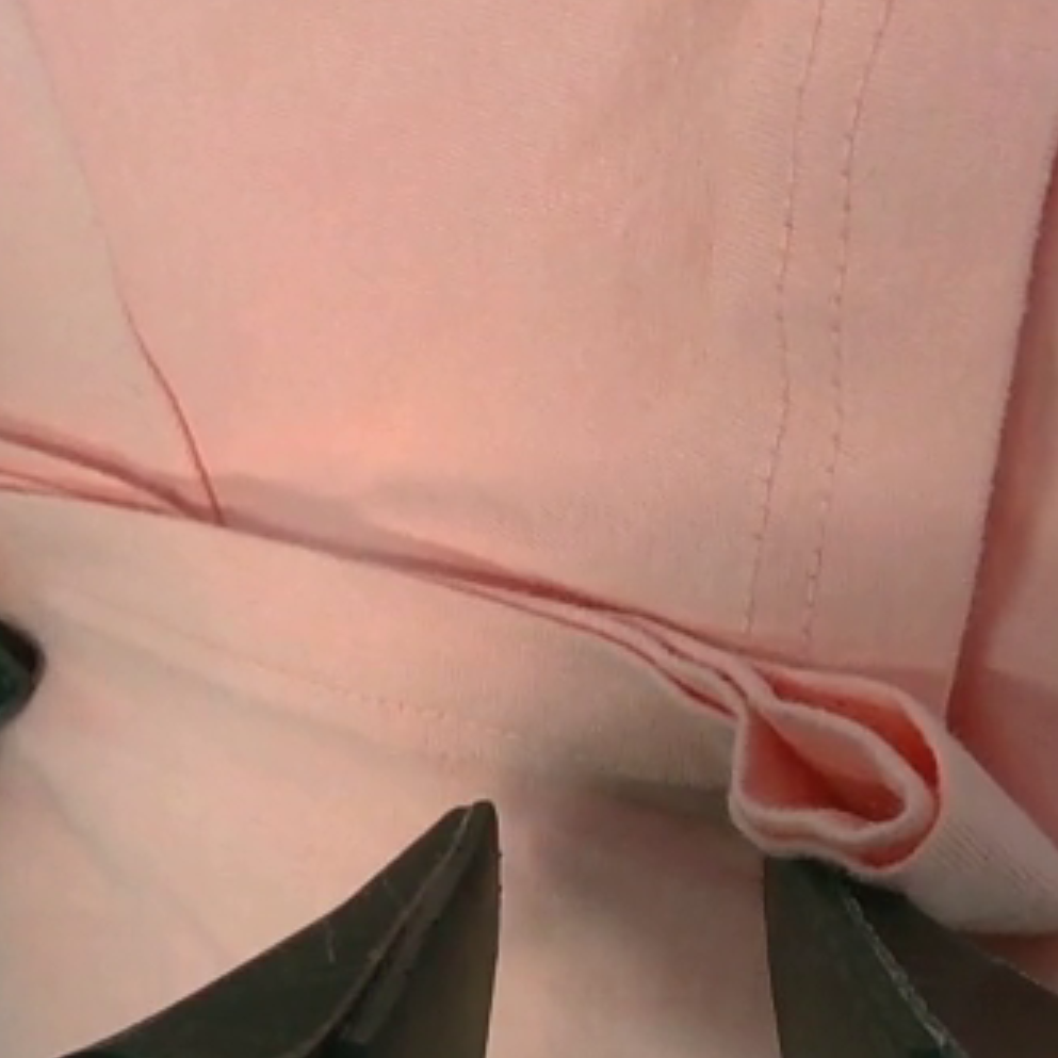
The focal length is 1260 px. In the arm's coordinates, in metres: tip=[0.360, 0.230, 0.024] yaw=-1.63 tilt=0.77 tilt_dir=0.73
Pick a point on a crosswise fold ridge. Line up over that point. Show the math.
Crosswise fold ridge: at (858, 768)
Spot straight below the gripper: (666, 815)
Offset right in the picture: about 0.028 m
Offset up in the picture: about 0.017 m
Picture right, in the arm's axes = (cos(yaw), sin(yaw)) = (cos(-1.63), sin(-1.63)) = (-0.059, -0.998)
Picture up, in the arm's axes = (-sin(yaw), cos(yaw)) = (0.998, -0.059)
Move = offset right * picture right + offset up * picture up = 0.028 * (-0.059, -0.998) + 0.017 * (0.998, -0.059) = (0.015, -0.029) m
Target = tip + move = (0.360, 0.230) + (0.015, -0.029) = (0.375, 0.201) m
Distance to move = sqrt(0.015^2 + (-0.029)^2) = 0.033 m
Lined up to begin with (within 0.02 m)? 0.033 >= 0.02, so no
